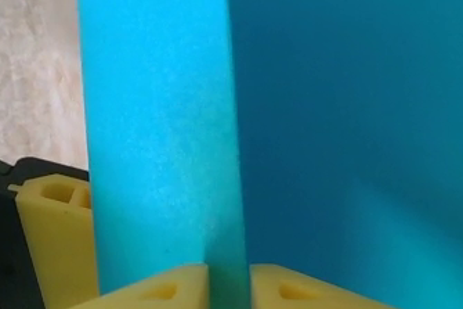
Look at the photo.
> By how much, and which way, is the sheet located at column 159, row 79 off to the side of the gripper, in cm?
My estimate is 1.2 centimeters to the left.
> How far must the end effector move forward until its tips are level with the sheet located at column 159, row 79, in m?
0.017 meters ahead.
